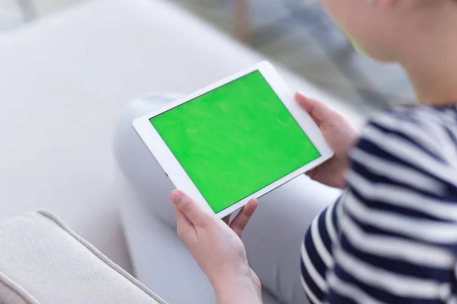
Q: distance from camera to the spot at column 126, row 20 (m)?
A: 1.330 m
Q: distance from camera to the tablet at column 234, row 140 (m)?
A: 0.902 m
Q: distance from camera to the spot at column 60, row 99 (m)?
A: 1.187 m
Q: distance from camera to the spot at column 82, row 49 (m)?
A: 1.268 m
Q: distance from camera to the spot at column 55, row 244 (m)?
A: 0.794 m
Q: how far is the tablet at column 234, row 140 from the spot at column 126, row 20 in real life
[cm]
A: 50.6 cm
